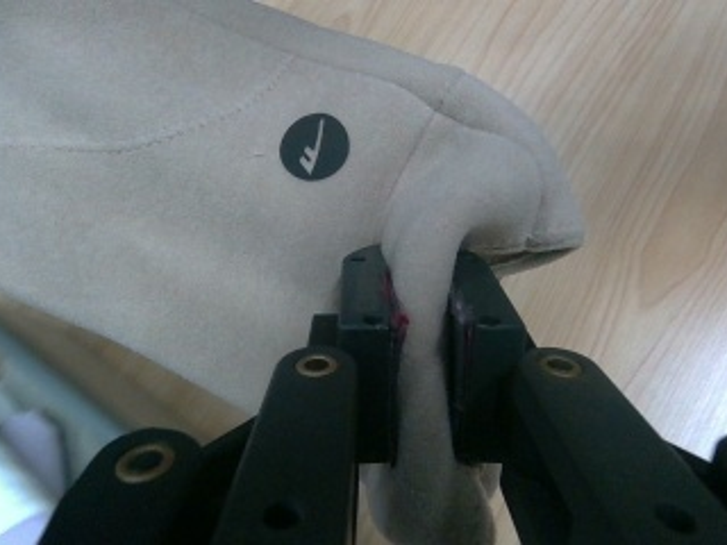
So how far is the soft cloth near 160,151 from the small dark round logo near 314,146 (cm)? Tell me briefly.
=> Estimated: 4.8cm.
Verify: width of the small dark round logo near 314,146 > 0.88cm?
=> Yep.
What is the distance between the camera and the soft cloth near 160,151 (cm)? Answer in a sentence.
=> That's 15.0cm.
